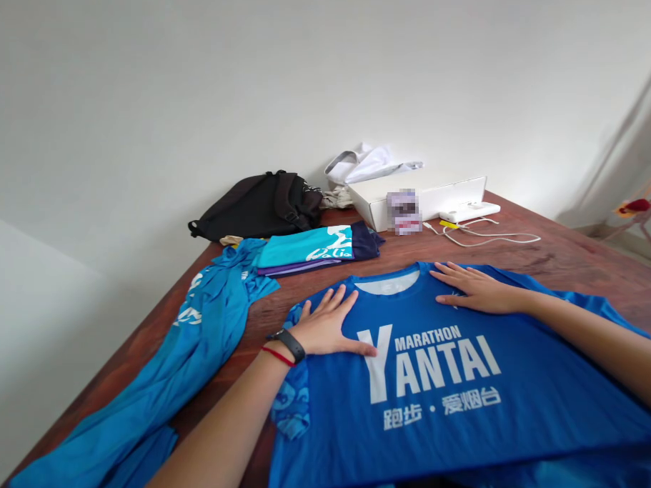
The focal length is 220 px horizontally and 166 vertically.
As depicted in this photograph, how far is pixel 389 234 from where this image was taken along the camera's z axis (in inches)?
23.39

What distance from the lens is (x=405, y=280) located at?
43.8 centimetres

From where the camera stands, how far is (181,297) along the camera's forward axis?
1.972ft

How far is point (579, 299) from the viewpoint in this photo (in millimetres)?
303

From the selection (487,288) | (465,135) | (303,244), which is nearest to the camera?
(487,288)

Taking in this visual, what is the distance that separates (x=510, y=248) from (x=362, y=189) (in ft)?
1.429

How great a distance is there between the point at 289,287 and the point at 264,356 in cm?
22.6

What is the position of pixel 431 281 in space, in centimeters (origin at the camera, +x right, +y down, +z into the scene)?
(21.0, 9.8, 41.8)

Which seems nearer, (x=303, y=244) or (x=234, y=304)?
(x=234, y=304)

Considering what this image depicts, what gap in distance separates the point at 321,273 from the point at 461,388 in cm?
35.7

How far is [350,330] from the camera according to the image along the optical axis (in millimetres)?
384

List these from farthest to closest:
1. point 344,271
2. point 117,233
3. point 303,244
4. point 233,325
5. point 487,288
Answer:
point 117,233
point 303,244
point 344,271
point 233,325
point 487,288

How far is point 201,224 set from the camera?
797 millimetres

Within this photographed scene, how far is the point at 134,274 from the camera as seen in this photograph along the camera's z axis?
4.599 ft

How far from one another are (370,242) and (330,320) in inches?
10.93

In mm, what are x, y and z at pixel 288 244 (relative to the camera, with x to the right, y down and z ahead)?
(-94, 0, 598)

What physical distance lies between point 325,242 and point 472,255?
346 millimetres

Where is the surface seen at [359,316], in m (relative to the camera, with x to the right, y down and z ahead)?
(0.062, 0.173, 0.402)

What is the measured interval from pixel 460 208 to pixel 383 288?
14.96 inches

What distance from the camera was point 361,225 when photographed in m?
0.633

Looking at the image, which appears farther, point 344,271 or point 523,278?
point 344,271

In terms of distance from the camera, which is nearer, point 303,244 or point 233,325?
point 233,325

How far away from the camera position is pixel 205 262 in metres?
0.712
